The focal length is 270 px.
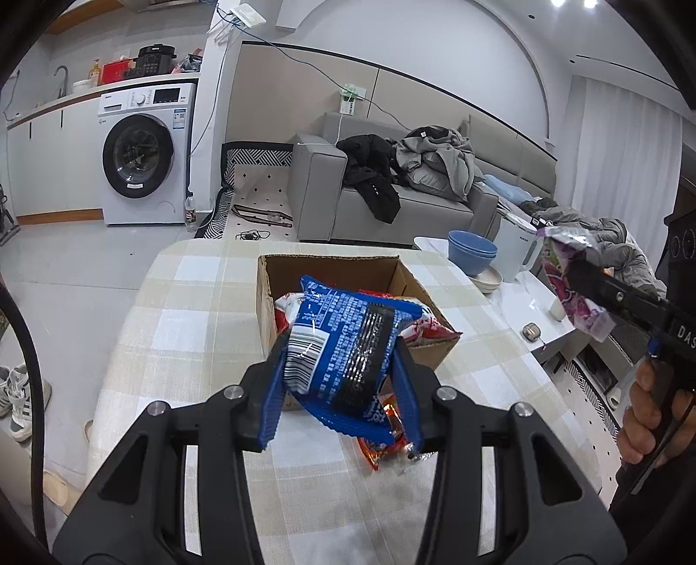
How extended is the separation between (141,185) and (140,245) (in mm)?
457

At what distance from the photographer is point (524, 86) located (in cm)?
251.7

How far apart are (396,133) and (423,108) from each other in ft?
1.711

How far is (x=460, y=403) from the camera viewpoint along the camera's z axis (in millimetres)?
72

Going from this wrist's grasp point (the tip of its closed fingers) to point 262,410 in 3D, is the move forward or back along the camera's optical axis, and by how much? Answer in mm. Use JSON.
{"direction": "back", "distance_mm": 57}

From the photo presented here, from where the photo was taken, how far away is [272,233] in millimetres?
1946

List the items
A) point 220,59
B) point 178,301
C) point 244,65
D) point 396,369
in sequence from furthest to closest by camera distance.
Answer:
point 244,65, point 220,59, point 178,301, point 396,369

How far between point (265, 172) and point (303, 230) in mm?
922

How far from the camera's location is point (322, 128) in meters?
2.319

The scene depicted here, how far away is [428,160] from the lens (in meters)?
2.188

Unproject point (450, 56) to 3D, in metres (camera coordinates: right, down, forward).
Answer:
(1.253, -2.521, 2.134)

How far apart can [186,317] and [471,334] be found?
63.2cm

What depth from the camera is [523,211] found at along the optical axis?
2.469 metres

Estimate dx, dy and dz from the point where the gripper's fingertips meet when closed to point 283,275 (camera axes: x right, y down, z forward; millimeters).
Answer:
(-101, -32, 322)

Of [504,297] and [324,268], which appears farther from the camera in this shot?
[504,297]

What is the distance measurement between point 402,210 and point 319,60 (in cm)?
164.5

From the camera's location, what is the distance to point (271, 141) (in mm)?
2250

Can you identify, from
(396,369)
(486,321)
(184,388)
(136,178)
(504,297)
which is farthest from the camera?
(136,178)

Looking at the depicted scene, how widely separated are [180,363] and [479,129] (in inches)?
141.78

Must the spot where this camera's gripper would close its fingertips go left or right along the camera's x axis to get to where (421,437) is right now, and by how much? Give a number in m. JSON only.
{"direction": "right", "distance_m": 0.024}

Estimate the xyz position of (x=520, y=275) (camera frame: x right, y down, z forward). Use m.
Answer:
(1.021, 0.008, 1.291)

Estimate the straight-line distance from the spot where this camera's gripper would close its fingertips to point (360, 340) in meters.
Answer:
0.015

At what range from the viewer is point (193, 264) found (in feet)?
1.879

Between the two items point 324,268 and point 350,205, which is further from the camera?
point 350,205

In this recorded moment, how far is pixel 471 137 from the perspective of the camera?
2.696 metres

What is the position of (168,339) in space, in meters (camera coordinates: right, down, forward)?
(-0.304, 0.115, 0.386)

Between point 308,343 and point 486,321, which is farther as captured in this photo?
point 486,321
